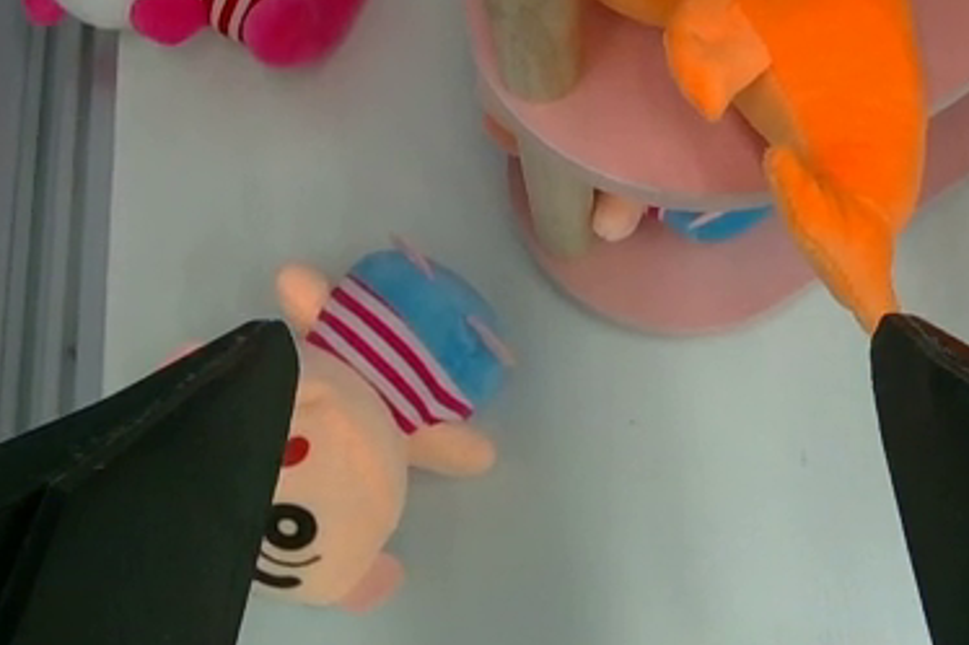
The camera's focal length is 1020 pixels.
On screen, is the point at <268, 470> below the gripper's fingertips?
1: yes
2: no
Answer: 1
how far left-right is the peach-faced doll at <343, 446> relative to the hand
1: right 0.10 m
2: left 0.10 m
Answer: 2
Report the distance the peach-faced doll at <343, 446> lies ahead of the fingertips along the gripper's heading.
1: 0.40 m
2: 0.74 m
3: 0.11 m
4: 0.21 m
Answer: 3
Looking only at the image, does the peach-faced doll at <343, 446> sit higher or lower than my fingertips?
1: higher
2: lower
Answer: 2
